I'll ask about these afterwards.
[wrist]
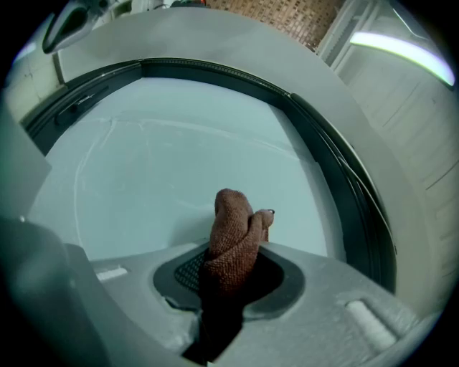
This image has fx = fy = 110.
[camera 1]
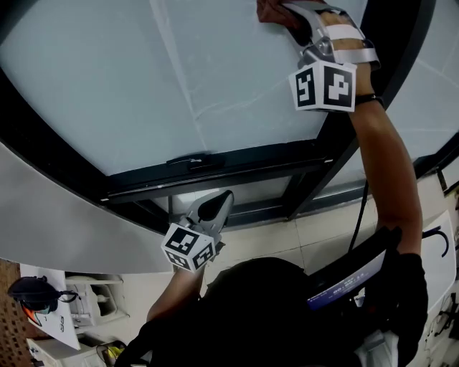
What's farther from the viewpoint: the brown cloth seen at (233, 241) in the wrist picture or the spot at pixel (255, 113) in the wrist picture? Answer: spot at pixel (255, 113) in the wrist picture
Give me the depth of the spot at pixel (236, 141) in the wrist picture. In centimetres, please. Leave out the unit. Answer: 20.8
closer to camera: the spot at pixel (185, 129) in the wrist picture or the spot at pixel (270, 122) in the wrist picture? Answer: spot at pixel (185, 129) in the wrist picture
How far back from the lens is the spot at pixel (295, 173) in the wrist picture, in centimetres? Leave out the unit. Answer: 21.6
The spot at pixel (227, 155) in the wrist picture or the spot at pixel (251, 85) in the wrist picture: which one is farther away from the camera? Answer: spot at pixel (251, 85) in the wrist picture
